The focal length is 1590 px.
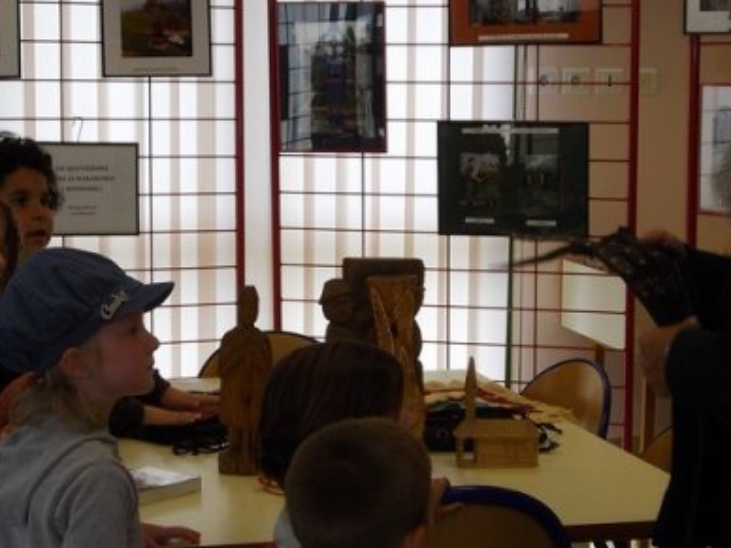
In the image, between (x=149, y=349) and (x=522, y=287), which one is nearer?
(x=149, y=349)

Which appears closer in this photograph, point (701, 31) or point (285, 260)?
point (701, 31)

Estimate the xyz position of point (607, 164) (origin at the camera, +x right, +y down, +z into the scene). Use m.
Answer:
(0.92, -0.41, 6.03)

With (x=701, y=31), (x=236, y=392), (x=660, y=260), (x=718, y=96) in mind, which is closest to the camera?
(x=660, y=260)

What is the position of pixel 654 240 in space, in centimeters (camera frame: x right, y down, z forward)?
(42, -5, 229)

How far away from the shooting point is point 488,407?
3.42 meters

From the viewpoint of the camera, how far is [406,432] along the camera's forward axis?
190cm

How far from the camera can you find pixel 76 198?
16.1ft

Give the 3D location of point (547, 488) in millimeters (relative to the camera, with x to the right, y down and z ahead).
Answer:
(340, 401, 2956)

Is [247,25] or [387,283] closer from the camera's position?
[387,283]

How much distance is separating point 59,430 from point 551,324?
3974 mm

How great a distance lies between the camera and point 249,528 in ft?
8.82

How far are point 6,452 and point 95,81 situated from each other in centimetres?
341

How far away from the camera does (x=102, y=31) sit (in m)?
4.88

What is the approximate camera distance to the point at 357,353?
2252 millimetres

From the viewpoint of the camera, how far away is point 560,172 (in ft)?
16.2

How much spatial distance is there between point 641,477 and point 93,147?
7.98 ft

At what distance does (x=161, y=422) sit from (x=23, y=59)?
2.54 meters

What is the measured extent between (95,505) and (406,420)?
935 mm

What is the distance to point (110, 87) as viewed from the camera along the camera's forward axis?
18.4 ft

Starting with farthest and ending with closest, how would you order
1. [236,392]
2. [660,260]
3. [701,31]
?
[701,31] → [236,392] → [660,260]

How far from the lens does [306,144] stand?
5.12 m

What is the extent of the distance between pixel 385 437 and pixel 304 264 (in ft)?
12.3
